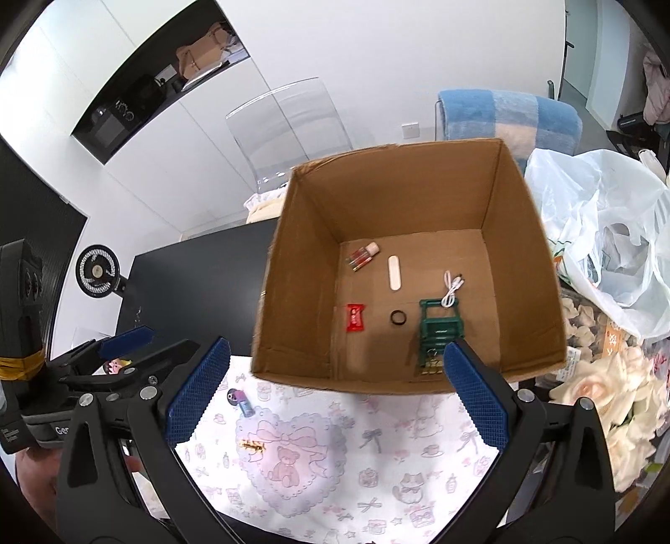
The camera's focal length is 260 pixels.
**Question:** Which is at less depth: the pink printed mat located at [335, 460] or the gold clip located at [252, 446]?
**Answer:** pink printed mat

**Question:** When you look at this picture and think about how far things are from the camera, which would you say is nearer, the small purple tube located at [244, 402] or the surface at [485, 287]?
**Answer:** surface at [485, 287]

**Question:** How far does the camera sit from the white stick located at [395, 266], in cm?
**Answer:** 39.8

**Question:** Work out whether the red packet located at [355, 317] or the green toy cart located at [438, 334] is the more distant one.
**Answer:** red packet

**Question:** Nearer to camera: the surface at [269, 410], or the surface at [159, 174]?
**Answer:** surface at [269, 410]

